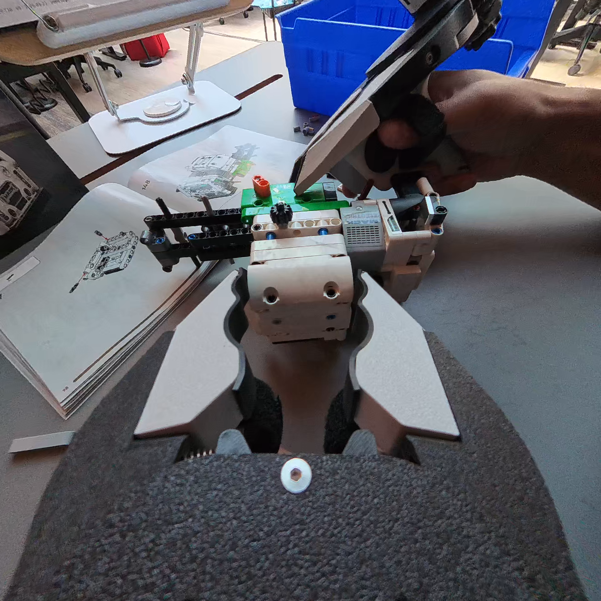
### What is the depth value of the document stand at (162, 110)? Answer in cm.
40.7cm

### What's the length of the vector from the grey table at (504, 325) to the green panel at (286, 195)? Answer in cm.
19.2cm

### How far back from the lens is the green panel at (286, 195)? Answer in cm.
17.7cm

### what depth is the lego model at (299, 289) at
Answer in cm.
13.3cm

